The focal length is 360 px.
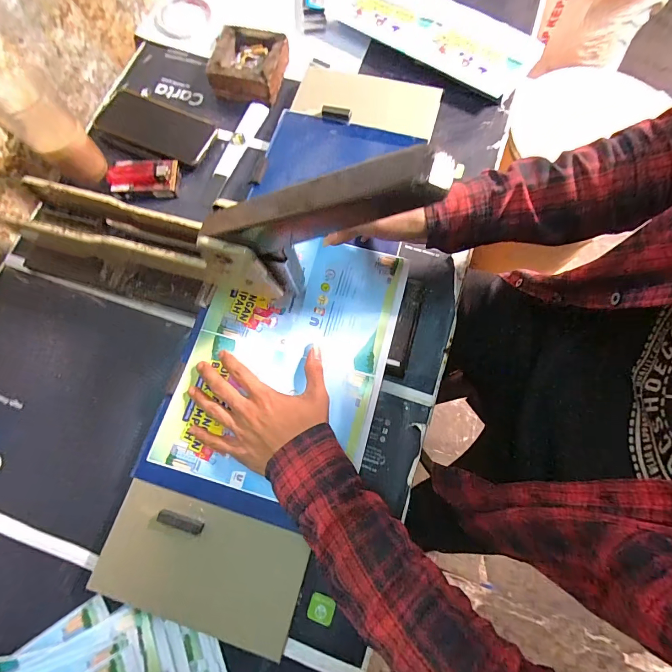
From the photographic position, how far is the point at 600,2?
114.2 cm

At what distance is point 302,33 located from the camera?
0.59 m

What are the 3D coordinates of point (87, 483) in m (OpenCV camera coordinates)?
(-0.289, 0.172, 0.417)

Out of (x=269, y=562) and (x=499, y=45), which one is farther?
(x=499, y=45)

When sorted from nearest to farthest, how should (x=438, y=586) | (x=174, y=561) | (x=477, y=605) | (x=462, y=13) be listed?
1. (x=438, y=586)
2. (x=174, y=561)
3. (x=462, y=13)
4. (x=477, y=605)

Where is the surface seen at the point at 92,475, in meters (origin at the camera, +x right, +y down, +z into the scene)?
(-0.286, 0.163, 0.420)

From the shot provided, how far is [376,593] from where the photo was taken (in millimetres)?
260

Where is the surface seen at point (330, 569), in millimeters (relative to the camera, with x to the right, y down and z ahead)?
(-4, 186, 286)

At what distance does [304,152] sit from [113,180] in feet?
0.87

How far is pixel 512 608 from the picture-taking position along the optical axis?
103.8cm

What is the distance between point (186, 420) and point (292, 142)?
0.39 meters

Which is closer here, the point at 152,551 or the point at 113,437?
the point at 152,551

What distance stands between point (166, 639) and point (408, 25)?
0.85m

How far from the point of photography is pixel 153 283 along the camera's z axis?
449 millimetres

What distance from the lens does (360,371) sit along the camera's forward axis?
40.7 centimetres

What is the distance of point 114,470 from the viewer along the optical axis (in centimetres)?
42.1

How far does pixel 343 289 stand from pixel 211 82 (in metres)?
0.38

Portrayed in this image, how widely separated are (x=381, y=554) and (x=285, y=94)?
0.66 m

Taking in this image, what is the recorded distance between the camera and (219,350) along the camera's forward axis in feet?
1.37

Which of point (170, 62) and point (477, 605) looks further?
point (477, 605)

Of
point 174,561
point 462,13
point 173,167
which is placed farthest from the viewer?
point 462,13

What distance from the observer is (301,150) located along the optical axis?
49.0 centimetres

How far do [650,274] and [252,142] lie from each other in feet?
1.65
